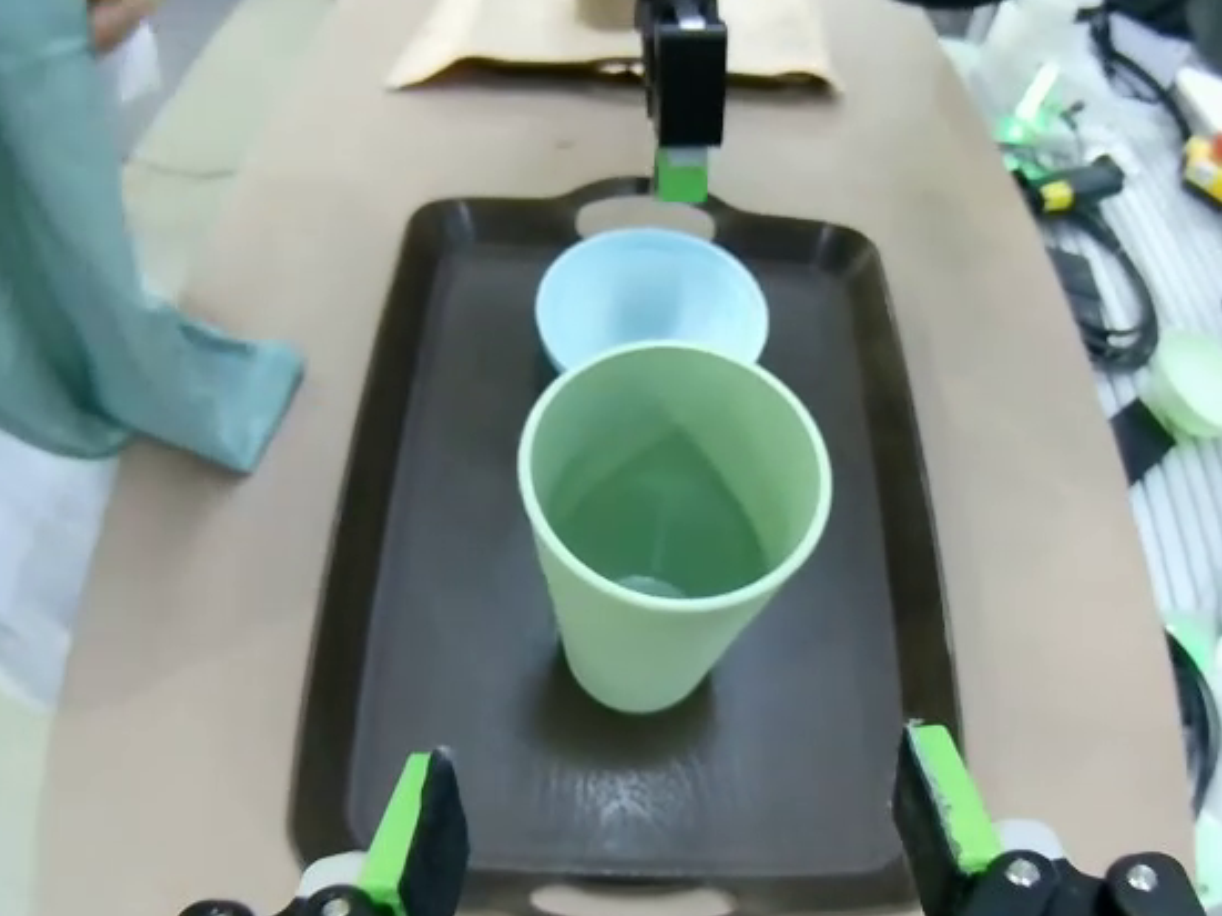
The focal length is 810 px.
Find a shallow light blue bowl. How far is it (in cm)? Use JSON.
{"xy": [642, 285], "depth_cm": 40.1}
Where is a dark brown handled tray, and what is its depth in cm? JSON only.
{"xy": [748, 790], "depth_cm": 33.3}
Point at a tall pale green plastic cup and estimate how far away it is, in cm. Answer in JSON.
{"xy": [675, 469], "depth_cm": 29.4}
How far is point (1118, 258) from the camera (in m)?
0.743
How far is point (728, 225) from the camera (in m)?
0.475
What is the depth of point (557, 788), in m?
0.330
